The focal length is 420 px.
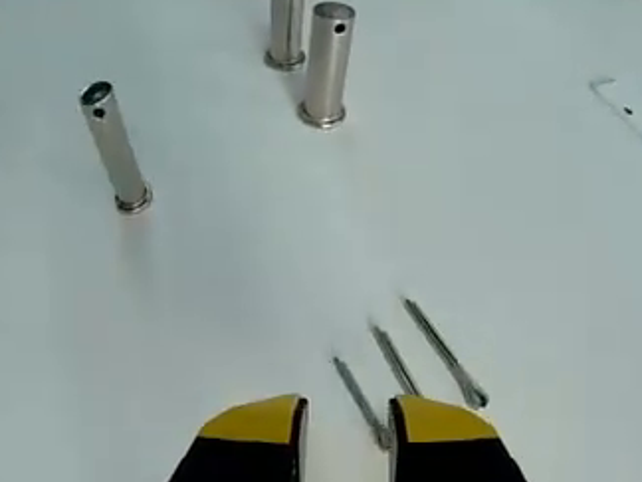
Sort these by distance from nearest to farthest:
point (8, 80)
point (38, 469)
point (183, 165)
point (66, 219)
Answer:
point (38, 469) → point (66, 219) → point (183, 165) → point (8, 80)

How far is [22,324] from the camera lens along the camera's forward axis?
0.141m

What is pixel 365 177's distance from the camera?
0.199m

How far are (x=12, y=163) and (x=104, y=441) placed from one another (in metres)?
0.160

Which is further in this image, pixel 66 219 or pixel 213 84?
pixel 213 84

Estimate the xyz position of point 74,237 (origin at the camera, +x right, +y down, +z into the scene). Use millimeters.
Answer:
(-111, 0, 166)

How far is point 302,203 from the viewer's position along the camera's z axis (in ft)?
0.617

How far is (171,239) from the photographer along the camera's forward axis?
0.171 metres

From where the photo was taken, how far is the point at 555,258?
18.3 centimetres

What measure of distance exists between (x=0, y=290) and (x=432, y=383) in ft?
0.613

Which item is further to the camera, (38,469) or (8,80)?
(8,80)

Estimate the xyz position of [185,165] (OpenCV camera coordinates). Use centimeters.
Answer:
(-6.6, -3.6, 19.4)

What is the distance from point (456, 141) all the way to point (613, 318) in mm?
128

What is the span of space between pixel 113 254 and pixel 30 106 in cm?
14.1

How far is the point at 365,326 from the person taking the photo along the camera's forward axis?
6.23 inches

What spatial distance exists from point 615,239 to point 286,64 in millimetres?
220

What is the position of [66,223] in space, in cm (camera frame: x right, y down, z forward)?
(-11.9, -0.7, 17.0)

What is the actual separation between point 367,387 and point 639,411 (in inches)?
5.19

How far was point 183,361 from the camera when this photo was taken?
5.67 inches

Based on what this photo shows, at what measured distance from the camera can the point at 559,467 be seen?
129 millimetres

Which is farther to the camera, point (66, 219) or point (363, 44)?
point (363, 44)

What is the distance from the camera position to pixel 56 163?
188mm

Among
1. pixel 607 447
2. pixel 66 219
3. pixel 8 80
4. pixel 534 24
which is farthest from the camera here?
pixel 534 24
